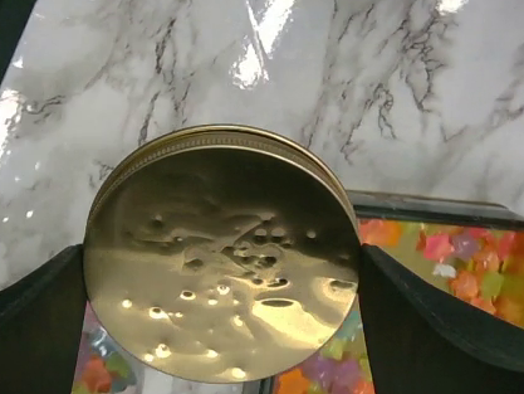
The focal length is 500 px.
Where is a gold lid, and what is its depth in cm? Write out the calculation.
Location: (221, 247)
Edge pixels: (84, 254), (357, 254)
Size in the image = 357 − 84 = 273 px
Real size ≈ 7.8 cm
Depth = focal length × real size ÷ size in the image = 500 × 7.8 ÷ 273 = 14.3 cm
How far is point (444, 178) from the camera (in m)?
0.321
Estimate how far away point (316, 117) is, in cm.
29.7
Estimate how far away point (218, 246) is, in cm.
14.1
